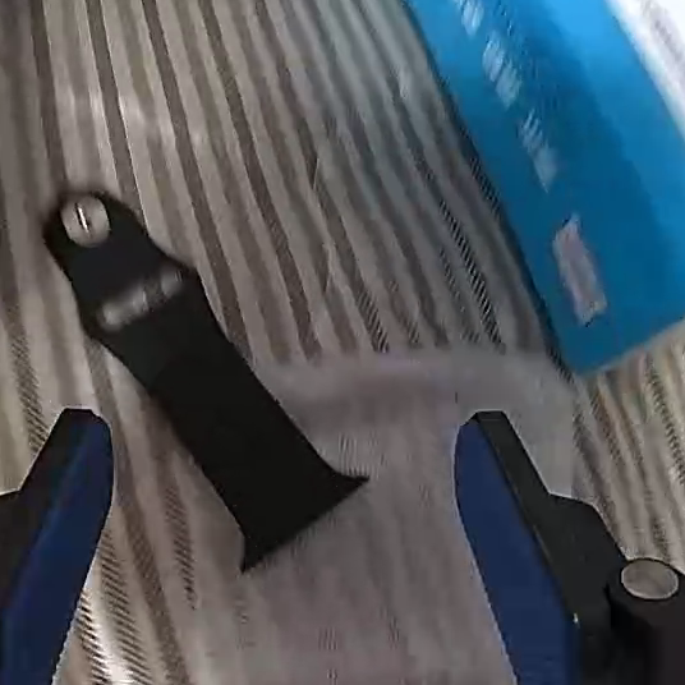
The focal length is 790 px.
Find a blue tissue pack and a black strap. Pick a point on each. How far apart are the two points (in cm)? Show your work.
Blue tissue pack: at (662, 162), depth ~ 14.6 cm
Black strap: at (143, 307), depth ~ 16.6 cm
Gap across the image ~ 11.1 cm
Depth gap = 16.6 - 14.6 = 2.0 cm
Distance = sqrt(gap across the image**2 + depth gap**2) = sqrt(11.1**2 + 2.0**2) = 11.3 cm
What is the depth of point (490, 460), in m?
0.101
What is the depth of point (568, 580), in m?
0.076
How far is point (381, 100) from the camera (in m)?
0.212
